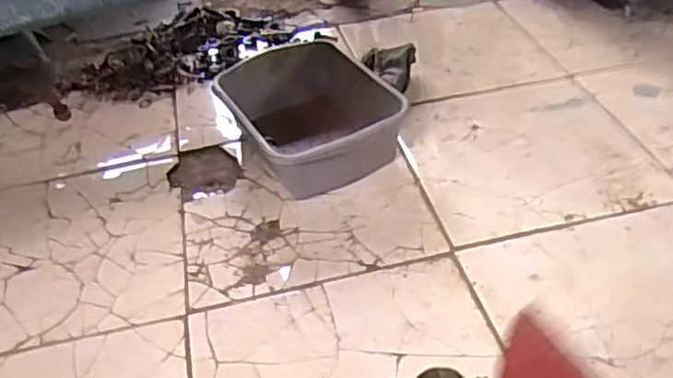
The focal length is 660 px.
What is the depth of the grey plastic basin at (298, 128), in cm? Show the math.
Opposite edges: (268, 49), (363, 177)
Physical span ≈ 28.8 cm
Apparent span = sqrt((363 - 268)^2 + (177 - 49)^2) = 159 px
Depth = focal length * physical span / apparent span = 660 * 28.8 / 159 = 119.5 cm
